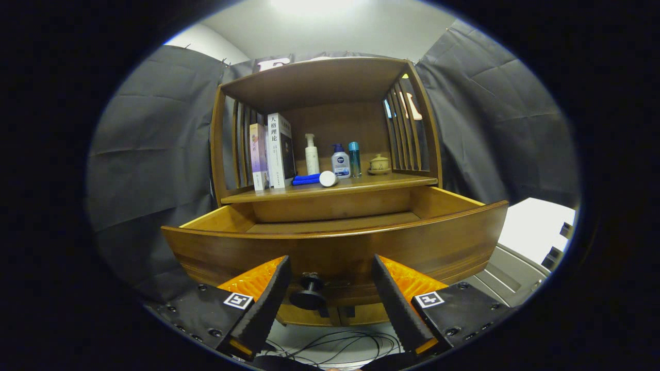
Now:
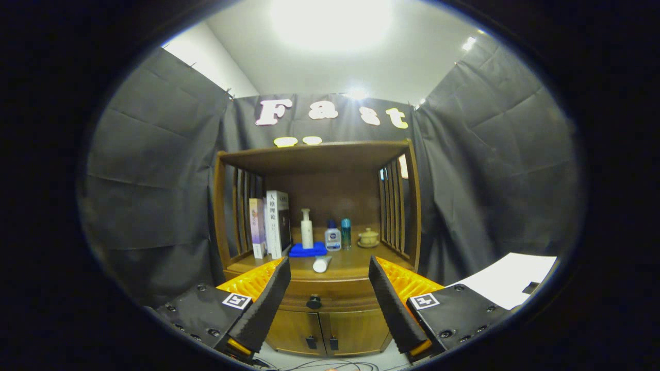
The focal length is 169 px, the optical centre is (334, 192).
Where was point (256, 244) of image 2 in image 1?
[256, 173]
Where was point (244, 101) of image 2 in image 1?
[240, 65]
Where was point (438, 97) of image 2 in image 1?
[435, 54]
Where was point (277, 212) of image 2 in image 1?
[279, 135]
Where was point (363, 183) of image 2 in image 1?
[368, 113]
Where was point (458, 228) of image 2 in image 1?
[470, 170]
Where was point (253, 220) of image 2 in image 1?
[253, 146]
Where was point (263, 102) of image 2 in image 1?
[260, 63]
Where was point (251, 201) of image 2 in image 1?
[252, 127]
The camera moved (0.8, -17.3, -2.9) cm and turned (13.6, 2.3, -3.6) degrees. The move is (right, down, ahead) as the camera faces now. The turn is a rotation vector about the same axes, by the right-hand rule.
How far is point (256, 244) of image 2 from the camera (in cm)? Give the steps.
Same point in image 1: (256, 173)
Lens distortion: too large to triangulate
Estimated depth ≈ 50.4 cm
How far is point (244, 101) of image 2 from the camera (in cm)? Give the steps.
Same point in image 1: (240, 65)
Lens distortion: too large to triangulate
Estimated depth ≈ 120.1 cm
